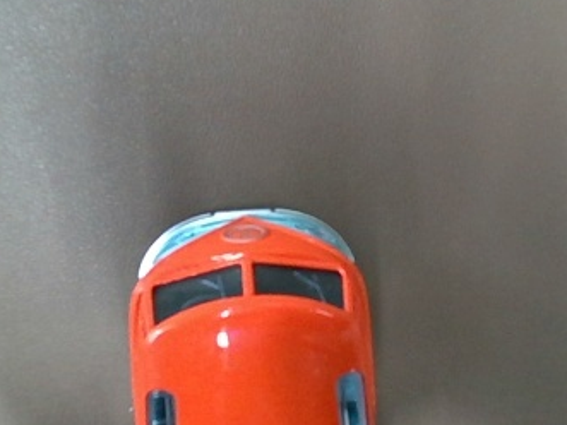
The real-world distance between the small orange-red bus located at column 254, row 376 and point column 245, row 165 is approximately 0.06 m.
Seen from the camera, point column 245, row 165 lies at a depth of 0.16 m.
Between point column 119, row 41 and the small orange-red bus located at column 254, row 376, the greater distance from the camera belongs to point column 119, row 41.
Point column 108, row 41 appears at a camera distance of 0.16 m.
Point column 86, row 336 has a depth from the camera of 0.16 m.
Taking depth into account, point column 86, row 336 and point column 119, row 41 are 0.07 m apart.
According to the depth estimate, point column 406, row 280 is 0.17 m from the camera.
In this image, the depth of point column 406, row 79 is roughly 0.16 m.
